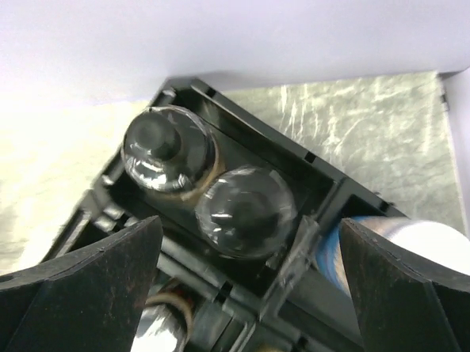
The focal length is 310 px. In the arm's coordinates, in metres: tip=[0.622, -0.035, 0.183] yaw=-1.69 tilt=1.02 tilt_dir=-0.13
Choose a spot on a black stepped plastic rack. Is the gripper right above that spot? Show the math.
Black stepped plastic rack: pixel (243, 314)
Spot straight below the gripper: (249, 226)
Error right in the image ~ -0.004 m
Error up in the image ~ -0.062 m
Image right, in the arm's axes = (cos(yaw), sin(yaw)) = (cos(-1.69), sin(-1.69)) = (-0.119, -0.993)
Image up, in the arm's axes = (-sin(yaw), cos(yaw)) = (0.993, -0.119)
Move = error right * image right + error up * image up = -0.004 * (-0.119, -0.993) + (-0.062) * (0.993, -0.119) = (-0.061, 0.011) m
New position = tip + move = (0.622, -0.035) + (-0.061, 0.011) = (0.561, -0.024) m
Distance to move = sqrt((-0.061)**2 + 0.011**2) = 0.062 m
Lined up (within 0.02 m)? 0.062 >= 0.02, so no
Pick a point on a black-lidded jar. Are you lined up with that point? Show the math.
Black-lidded jar: pixel (170, 149)
Spot straight below the gripper: (249, 226)
Error right in the image ~ -0.044 m
Error up in the image ~ 0.042 m
Image right, in the arm's axes = (cos(yaw), sin(yaw)) = (cos(-1.69), sin(-1.69)) = (-0.119, -0.993)
Image up, in the arm's axes = (-sin(yaw), cos(yaw)) = (0.993, -0.119)
Move = error right * image right + error up * image up = -0.044 * (-0.119, -0.993) + 0.042 * (0.993, -0.119) = (0.047, 0.039) m
New position = tip + move = (0.622, -0.035) + (0.047, 0.039) = (0.669, 0.004) m
Distance to move = sqrt(0.047**2 + 0.039**2) = 0.061 m
Lined up (within 0.02 m)? 0.061 >= 0.02, so no
